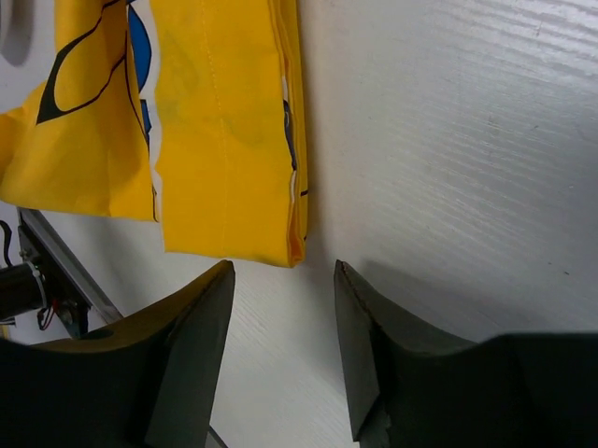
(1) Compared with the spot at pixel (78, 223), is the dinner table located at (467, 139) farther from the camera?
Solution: nope
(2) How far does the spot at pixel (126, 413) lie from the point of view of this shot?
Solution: roughly 6.1 cm
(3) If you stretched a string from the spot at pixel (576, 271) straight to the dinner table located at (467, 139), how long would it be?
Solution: roughly 5.1 cm
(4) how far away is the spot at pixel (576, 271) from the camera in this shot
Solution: roughly 10.8 cm
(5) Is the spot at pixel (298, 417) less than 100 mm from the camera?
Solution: nope
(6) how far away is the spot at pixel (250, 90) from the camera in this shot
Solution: roughly 15.4 cm
